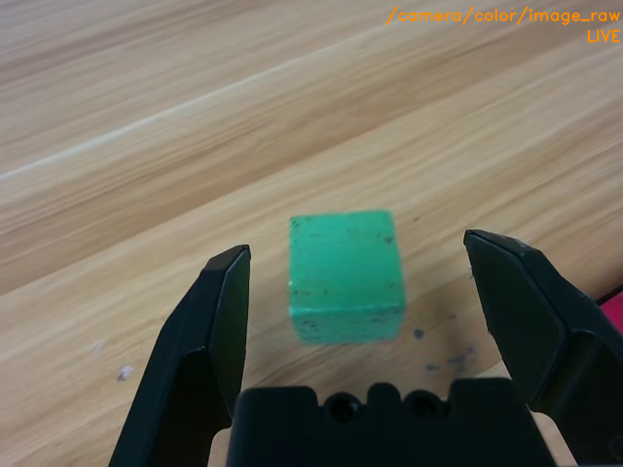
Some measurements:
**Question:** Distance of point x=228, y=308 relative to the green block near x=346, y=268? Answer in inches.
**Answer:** Around 2.1 inches.

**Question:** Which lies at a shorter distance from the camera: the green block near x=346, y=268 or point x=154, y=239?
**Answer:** The green block near x=346, y=268.

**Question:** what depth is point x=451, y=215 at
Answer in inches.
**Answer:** Around 7.5 inches.

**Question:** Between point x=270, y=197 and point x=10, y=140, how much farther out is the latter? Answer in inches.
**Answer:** Around 1.8 inches.

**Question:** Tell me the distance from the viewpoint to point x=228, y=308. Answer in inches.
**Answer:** Around 3.7 inches.

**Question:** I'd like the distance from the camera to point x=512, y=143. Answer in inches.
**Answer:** Around 8.3 inches.

